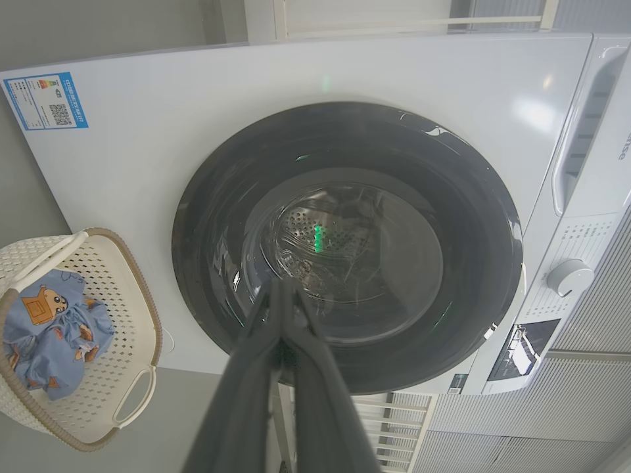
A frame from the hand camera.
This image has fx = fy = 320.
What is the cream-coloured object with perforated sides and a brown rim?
It is a laundry basket.
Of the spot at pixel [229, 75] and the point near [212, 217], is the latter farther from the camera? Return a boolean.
true
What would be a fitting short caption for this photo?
Robot gripper facing a front-loading washing machine
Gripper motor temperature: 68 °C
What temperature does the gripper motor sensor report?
68 °C
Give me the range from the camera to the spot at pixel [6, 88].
~35.6 centimetres
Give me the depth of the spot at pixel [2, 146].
~37.9 centimetres
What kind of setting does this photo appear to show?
It appears to show an indoor laundry area.
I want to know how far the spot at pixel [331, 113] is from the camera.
~33.0 centimetres
